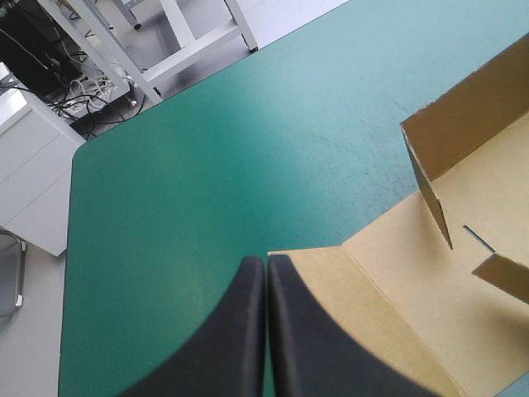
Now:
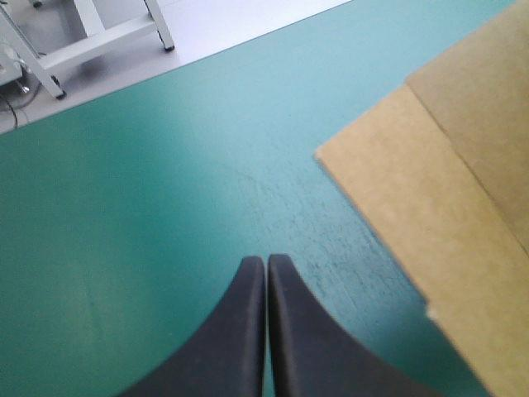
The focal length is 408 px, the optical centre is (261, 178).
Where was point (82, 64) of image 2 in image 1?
[178, 74]
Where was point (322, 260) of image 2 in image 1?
[397, 206]
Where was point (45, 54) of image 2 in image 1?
[147, 69]
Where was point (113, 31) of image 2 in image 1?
[202, 40]
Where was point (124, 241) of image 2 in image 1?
[217, 201]
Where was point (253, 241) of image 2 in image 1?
[329, 193]
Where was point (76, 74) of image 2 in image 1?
[174, 84]
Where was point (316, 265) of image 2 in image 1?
[390, 210]
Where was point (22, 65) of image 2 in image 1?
[129, 81]
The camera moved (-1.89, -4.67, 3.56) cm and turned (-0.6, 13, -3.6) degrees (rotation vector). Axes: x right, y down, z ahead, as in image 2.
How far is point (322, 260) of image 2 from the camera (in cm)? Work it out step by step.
In image 1: (397, 206)
Lens distortion: small
Without the rotation = (397, 206) rotated by (0.6, -13, 3.6) degrees = (298, 206)
Disparity in y = 206 − 260 = -54 px
Pixels from centre = 206 − 178 = 28 px
Depth = (focal length × move down − pixels from centre × move ahead) / disparity = (408 × (-4.67) − 28 × 3.56) / (-54) = (-1905.36 − 99.68) / (-54) = -2005.04 / (-54) = 37.1 cm
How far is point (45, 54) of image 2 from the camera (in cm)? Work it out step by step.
In image 1: (147, 69)
Lens distortion: small
Without the rotation = (147, 69) rotated by (0.6, -13, 3.6) degrees = (46, 43)
Disparity in y = 43 − 54 = -11 px
Pixels from centre = 43 − 178 = -135 px
Depth = (focal length × move down − pixels from centre × move ahead) / disparity = (408 × (-4.67) − (-135) × 3.56) / (-11) = (-1905.36 − (-480.6)) / (-11) = -1424.76 / (-11) = 129.5 cm
